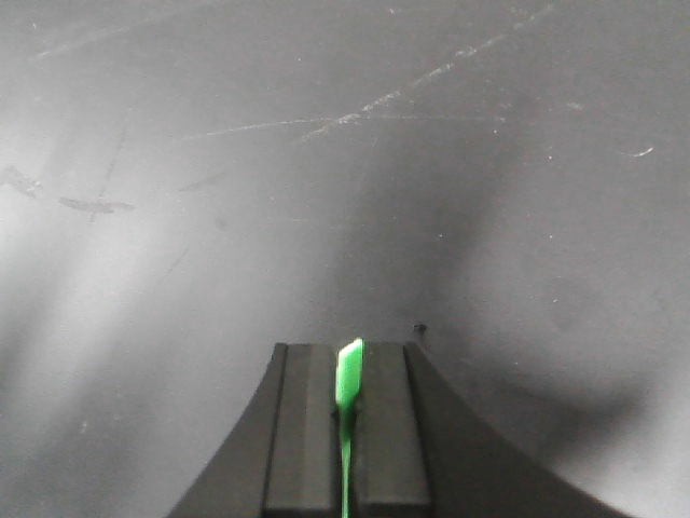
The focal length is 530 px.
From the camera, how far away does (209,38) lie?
0.23 m

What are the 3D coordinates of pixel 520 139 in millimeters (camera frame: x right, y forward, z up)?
(63, 191, 36)

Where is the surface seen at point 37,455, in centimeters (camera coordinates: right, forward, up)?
(-11.9, 21.1, -8.4)

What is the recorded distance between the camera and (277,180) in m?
0.21

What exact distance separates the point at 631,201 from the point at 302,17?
0.478 feet

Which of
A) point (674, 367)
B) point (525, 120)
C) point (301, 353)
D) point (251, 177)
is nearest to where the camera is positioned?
point (301, 353)

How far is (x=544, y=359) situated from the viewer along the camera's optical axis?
0.568 ft

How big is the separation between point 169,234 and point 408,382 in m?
0.15

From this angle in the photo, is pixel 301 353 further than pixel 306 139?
No

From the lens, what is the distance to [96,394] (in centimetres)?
21.0

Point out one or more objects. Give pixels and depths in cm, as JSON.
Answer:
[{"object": "green spoon", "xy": [349, 365], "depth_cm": 10.4}, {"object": "black table", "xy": [322, 161], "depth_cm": 20.8}]

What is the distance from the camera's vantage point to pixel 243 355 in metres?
0.20

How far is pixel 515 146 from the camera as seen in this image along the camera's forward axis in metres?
0.19

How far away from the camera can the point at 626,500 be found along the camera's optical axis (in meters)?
0.16

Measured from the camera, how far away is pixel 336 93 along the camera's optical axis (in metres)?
0.21

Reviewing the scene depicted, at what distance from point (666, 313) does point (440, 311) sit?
69mm

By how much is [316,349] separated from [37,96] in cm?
21.6

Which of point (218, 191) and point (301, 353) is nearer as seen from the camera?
point (301, 353)
